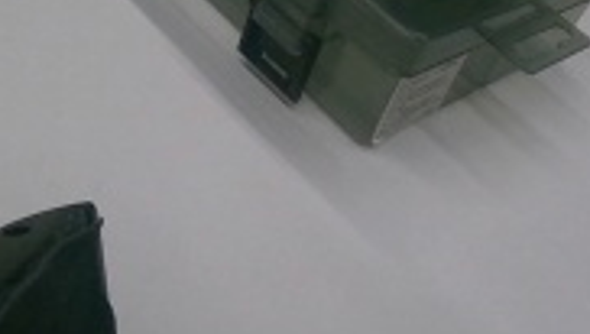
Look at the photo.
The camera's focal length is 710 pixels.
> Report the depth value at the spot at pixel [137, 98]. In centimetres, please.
approximately 21.2 centimetres
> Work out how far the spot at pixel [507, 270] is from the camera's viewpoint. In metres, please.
approximately 0.202 metres
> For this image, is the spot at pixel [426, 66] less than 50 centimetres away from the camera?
yep
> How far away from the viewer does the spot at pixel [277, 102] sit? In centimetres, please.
approximately 22.6 centimetres
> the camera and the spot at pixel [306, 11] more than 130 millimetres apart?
yep
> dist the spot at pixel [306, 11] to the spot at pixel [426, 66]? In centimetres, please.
approximately 3.8 centimetres
